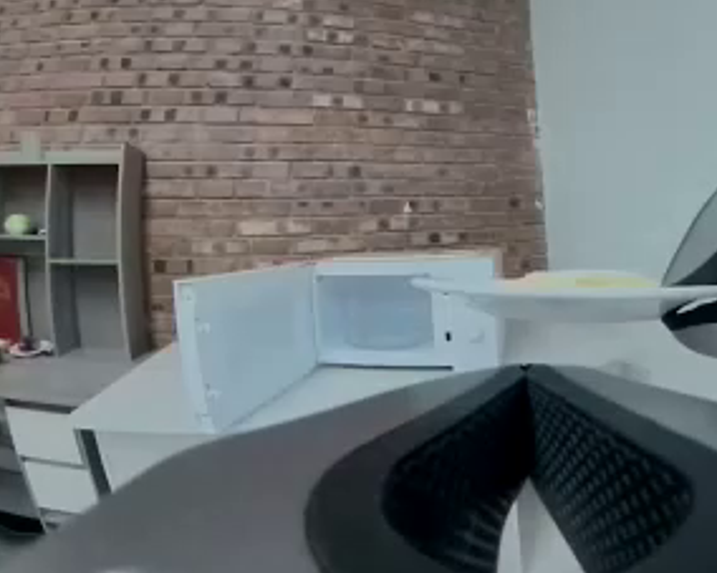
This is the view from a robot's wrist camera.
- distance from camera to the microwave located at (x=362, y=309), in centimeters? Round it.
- 102 cm
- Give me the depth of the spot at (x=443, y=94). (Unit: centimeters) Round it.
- 122 cm
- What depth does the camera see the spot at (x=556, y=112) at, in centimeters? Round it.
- 112 cm
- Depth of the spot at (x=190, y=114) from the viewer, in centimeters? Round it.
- 119 cm
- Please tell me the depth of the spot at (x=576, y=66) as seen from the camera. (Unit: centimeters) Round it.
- 96 cm
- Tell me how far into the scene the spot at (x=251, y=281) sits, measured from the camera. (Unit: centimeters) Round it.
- 74 cm
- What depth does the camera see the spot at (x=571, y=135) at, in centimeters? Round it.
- 106 cm
